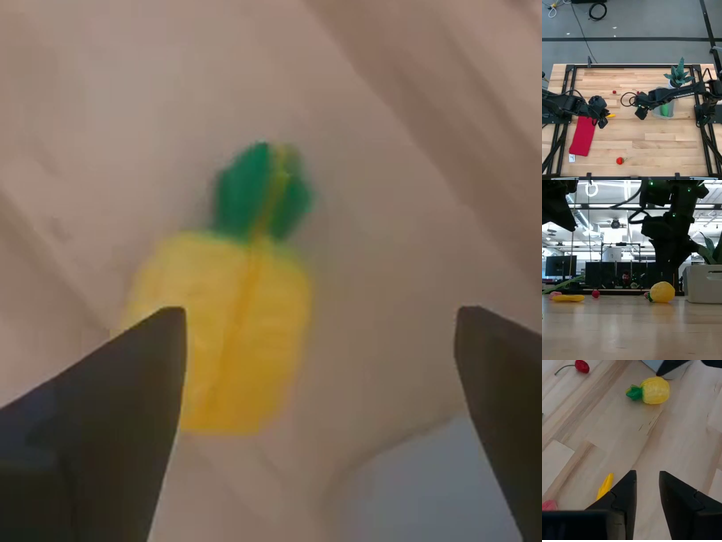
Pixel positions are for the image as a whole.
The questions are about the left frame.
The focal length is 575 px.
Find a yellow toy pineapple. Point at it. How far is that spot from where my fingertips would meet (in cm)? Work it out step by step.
Where the fingertips would meet: at (331, 324), depth ≈ 10.9 cm
Yellow toy pineapple: at (227, 321), depth ≈ 13.6 cm
Forward = object depth − fingertip depth = 13.6 − 10.9 = 2.7 cm
Right of the fingertips ≈ -2.2 cm
Down from the fingertips ≈ 0.4 cm
Distance = √(forward² + right² + down²) = √(2.7² + (-2.2)² + 0.4²) = 3.5 cm
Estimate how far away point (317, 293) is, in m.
0.177
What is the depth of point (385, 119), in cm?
17.4
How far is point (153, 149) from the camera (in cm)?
17.6
